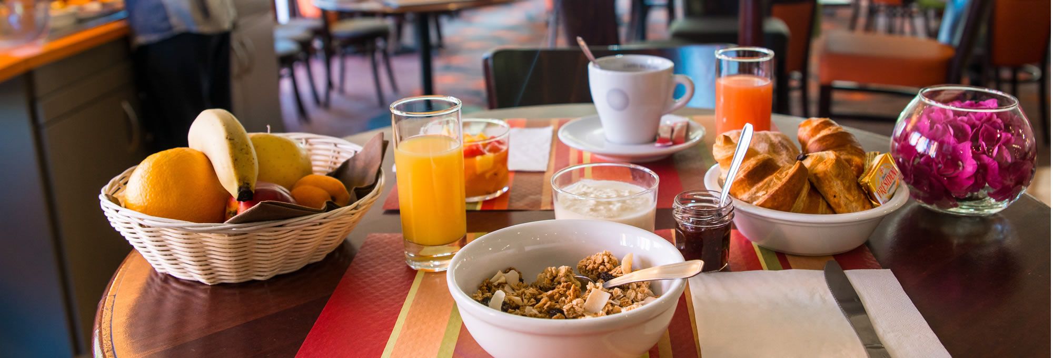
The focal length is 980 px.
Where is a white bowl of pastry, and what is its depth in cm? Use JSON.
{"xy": [801, 189], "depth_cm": 85.1}
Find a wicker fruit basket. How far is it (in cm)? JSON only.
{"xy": [242, 238], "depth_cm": 79.3}
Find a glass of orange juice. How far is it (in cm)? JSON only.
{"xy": [428, 178], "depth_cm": 82.1}
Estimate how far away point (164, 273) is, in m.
0.859
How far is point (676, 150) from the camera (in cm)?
111.7
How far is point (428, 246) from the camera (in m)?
0.846
